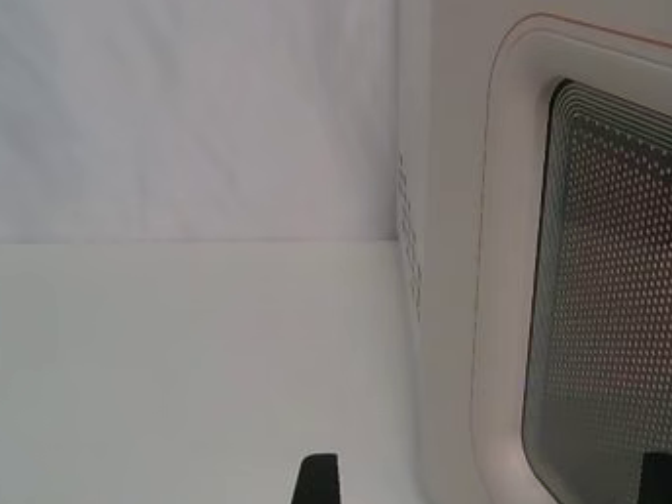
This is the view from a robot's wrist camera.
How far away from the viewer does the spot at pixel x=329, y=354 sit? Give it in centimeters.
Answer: 45.6cm.
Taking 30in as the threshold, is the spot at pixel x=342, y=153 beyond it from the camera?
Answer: No.
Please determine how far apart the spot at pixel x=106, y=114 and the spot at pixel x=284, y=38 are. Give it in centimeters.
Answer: 13.7cm.
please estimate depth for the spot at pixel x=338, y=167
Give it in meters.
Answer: 0.575m.
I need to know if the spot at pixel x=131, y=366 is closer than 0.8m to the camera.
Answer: Yes.
